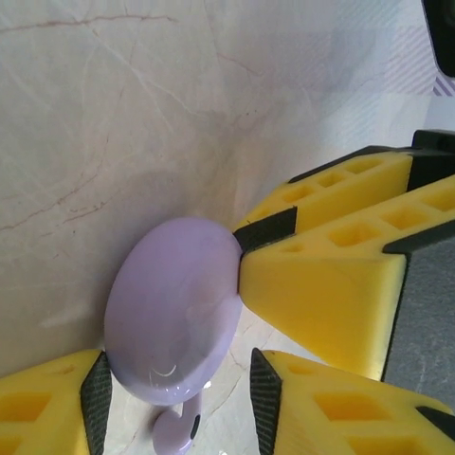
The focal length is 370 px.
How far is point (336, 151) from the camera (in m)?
0.211
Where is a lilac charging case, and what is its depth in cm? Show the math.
Location: (174, 307)
Opposite edges: (143, 399), (203, 219)
Span in the image = √((203 - 143)² + (399 - 219)²) = 190 px
Physical span ≈ 4.9 cm
Depth = focal length × physical span / span in the image = 370 × 4.9 / 190 = 9.5 cm
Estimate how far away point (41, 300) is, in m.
0.078
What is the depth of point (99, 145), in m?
0.079
